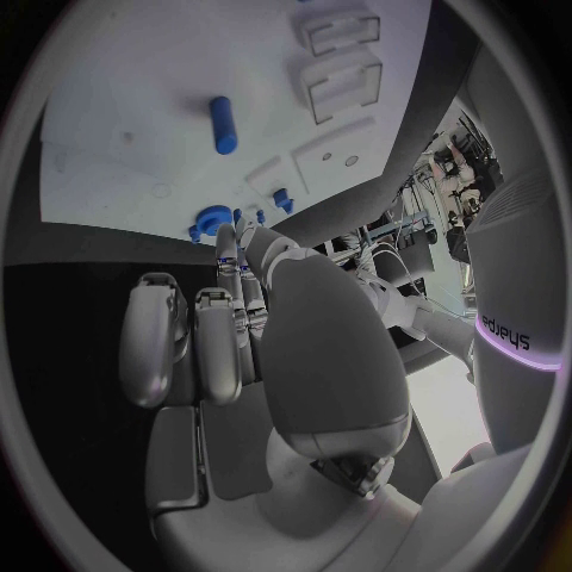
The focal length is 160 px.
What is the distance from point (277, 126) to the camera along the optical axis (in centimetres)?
13.3

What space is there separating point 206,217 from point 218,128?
0.490 ft

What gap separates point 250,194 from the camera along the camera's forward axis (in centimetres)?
22.4

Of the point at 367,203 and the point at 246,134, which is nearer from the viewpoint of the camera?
the point at 246,134

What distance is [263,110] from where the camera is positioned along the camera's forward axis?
11.1 centimetres

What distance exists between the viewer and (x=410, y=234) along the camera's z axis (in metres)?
1.21

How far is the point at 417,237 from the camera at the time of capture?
1.18 metres

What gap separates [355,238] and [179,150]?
5.479ft

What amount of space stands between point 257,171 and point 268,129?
0.06 m

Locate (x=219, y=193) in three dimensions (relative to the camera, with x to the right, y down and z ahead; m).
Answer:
(-0.084, -0.099, 0.195)

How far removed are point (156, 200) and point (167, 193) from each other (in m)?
0.02

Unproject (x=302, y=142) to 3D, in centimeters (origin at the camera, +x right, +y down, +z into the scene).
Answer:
(2.4, -13.6, 16.1)

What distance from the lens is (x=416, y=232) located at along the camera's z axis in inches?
46.51

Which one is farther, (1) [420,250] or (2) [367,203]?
(1) [420,250]

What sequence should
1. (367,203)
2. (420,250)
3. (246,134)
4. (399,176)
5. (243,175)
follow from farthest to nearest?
(420,250) > (367,203) > (399,176) > (243,175) > (246,134)

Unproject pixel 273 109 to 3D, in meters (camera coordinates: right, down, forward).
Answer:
(-0.008, -0.129, 0.113)

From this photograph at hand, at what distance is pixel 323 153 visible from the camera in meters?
0.18

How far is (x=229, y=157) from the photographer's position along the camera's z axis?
0.15 meters

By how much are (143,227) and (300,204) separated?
0.908 ft

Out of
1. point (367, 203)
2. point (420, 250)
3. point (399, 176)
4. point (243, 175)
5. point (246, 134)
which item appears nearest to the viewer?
point (246, 134)

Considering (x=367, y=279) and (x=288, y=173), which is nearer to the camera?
(x=288, y=173)

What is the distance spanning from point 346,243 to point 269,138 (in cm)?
162.5

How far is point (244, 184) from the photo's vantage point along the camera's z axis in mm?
198
